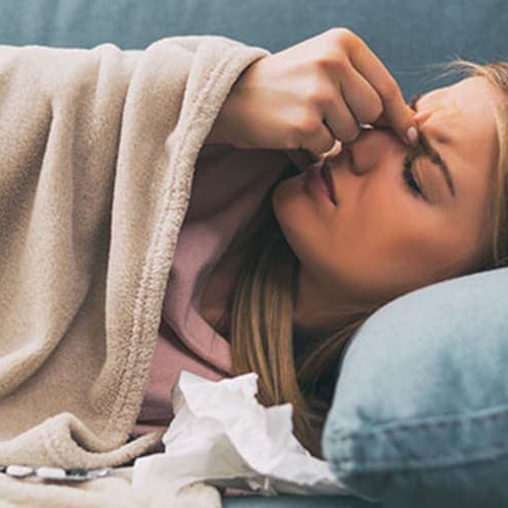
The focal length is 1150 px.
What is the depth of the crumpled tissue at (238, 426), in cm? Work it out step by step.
Edge pixels: (132, 475), (345, 488)
True size ≈ 18.2 cm
Apparent size = √((345 − 132)² + (488 − 475)²) = 213 px
Distance = focal length × true size ÷ apparent size = 1150 × 18.2 ÷ 213 = 98.3 cm
